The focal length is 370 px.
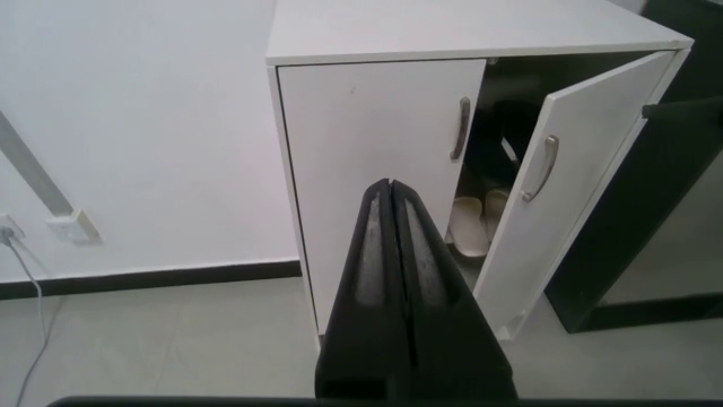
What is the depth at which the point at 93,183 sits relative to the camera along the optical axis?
804 millimetres

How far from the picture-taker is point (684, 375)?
0.925 meters

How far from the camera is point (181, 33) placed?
624 millimetres

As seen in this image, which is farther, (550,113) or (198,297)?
(198,297)

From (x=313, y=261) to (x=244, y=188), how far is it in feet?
1.071

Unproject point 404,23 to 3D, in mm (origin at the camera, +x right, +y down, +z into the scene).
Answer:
(55, -226, 455)

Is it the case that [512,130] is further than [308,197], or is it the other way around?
[512,130]

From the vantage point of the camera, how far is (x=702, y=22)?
0.574 metres

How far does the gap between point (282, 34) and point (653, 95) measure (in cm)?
47.9

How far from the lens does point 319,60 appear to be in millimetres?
394

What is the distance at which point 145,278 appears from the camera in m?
1.021

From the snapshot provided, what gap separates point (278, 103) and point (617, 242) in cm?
73.3

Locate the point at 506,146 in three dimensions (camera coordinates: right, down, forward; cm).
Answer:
(24.7, -10.3, 62.8)

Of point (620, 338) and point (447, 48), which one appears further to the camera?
point (620, 338)

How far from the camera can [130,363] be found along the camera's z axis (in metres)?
0.911

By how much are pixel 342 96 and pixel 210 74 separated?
1.210ft

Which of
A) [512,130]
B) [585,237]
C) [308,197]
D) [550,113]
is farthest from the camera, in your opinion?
[585,237]

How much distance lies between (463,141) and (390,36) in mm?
161

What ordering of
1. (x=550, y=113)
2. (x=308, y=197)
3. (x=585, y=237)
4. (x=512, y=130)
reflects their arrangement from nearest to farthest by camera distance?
(x=550, y=113) → (x=308, y=197) → (x=512, y=130) → (x=585, y=237)

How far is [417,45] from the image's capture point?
1.344 ft

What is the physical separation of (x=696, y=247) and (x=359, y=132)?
77.7 cm

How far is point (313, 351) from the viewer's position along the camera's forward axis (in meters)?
0.934

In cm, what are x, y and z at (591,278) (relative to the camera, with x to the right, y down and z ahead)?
(52.6, 16.2, 84.3)
